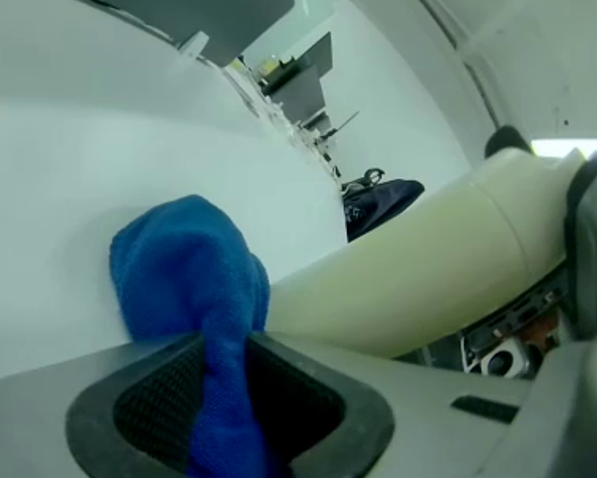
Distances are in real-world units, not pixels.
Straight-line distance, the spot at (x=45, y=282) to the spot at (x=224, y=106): 42 cm.
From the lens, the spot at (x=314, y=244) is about 46 cm away.
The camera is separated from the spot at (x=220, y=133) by 31 cm.
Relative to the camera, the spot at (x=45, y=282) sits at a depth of 6 cm.
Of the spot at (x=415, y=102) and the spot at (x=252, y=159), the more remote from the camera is the spot at (x=415, y=102).
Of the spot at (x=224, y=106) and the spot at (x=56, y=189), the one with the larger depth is the spot at (x=224, y=106).
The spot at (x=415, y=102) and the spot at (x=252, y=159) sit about 367 cm from each other.
